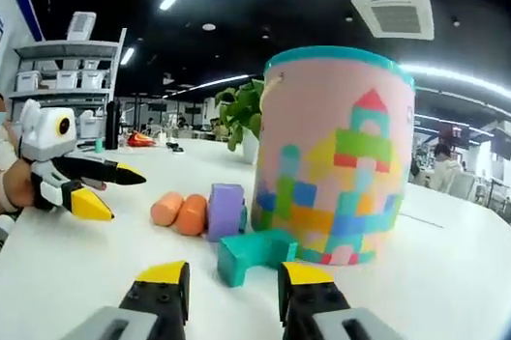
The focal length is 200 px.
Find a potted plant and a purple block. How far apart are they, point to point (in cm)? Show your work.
Potted plant: at (240, 111), depth ≈ 63.1 cm
Purple block: at (227, 211), depth ≈ 19.4 cm
Gap across the image ≈ 24.0 cm
Depth gap = 63.1 - 19.4 = 43.7 cm
Straight-line distance = √(gap across the image² + depth gap²) = √(24.0² + 43.7²) = 49.9 cm
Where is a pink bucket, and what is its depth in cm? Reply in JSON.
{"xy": [341, 159], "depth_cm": 14.7}
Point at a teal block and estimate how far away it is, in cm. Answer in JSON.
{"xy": [254, 254], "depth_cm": 15.5}
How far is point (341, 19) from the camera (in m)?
1.875
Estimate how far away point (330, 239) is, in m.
0.159
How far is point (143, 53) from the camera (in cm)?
379.2
